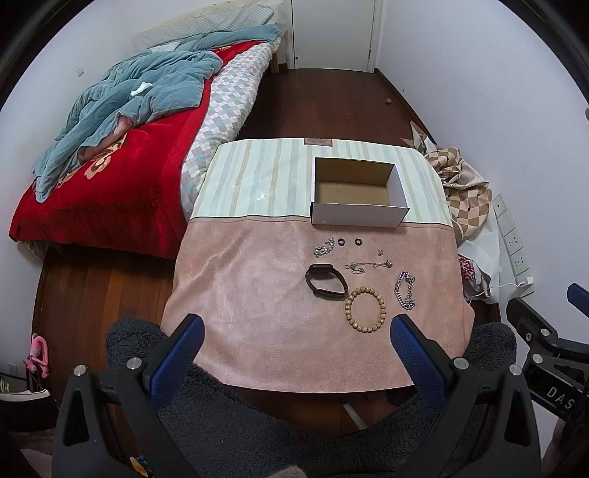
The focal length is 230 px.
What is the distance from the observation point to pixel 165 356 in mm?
72

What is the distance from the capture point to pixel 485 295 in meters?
0.614

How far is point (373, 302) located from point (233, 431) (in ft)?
0.983

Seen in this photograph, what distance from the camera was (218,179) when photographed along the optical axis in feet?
1.614

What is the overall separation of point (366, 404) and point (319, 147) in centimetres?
81.4

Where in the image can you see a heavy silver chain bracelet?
[405, 291]

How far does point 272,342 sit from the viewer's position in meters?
0.336

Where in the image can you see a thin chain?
(368, 266)

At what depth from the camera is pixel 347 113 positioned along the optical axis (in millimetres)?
1347

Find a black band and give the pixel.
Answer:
(327,282)

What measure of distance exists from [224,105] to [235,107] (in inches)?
1.63

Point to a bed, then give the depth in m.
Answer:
(110, 177), 0.462 m

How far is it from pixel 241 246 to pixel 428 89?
5.067ft

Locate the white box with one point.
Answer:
(359, 213)

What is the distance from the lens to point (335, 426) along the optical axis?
1.917ft

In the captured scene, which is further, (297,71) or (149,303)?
(297,71)

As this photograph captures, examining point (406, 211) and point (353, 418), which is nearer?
point (406, 211)

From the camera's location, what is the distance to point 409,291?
1.195ft

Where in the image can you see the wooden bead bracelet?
(365, 311)

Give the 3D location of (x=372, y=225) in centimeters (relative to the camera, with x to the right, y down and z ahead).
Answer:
(15.0, -4.7, 42.4)

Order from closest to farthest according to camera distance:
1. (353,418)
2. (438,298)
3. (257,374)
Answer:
1. (257,374)
2. (438,298)
3. (353,418)

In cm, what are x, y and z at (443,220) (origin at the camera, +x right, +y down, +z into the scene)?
(33.0, -6.5, 42.8)

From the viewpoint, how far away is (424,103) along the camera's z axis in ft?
3.641
